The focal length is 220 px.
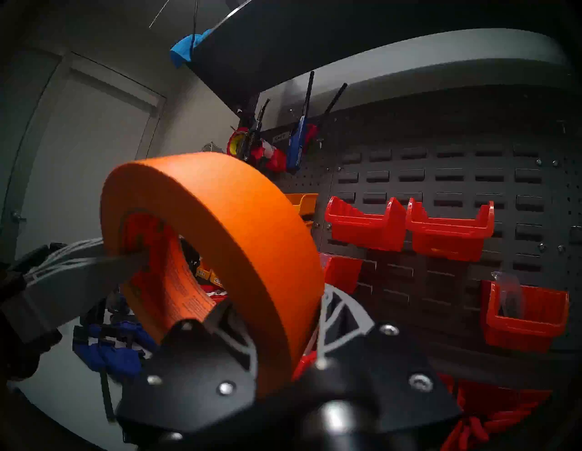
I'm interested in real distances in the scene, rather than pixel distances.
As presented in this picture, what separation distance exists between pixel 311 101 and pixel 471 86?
0.579 metres

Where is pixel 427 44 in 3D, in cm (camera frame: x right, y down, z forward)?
(44.5, -56.6, 56.9)

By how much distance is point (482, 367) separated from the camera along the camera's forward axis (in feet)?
0.951

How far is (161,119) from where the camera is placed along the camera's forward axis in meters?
2.054

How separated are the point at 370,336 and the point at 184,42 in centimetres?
93.7

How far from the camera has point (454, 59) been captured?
508 millimetres

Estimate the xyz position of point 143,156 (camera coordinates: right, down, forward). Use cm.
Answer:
(-137.0, -63.8, 197.4)

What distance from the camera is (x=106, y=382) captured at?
0.307 metres

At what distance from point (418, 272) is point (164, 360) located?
17.39 inches

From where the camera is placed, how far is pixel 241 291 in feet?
0.245

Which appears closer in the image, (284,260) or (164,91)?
(284,260)

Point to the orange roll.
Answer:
(220,201)

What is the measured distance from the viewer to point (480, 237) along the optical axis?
224 mm

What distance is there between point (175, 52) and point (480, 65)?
924 millimetres

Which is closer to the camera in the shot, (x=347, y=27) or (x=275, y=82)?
(x=347, y=27)

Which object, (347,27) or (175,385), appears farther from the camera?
(347,27)

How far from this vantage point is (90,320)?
0.469m

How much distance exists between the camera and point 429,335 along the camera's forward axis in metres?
0.357
